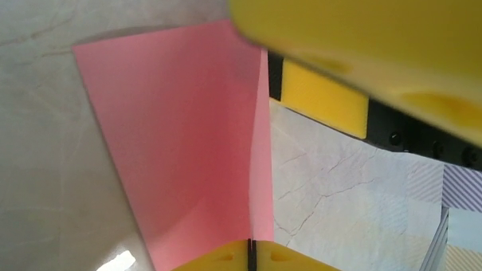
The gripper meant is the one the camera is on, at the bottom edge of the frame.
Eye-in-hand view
### The gripper tips — how far from the pink paper at (179, 98) in mm? Roughly is fine. Answer in a sentence.
The pink paper at (179, 98) is 57 mm away.

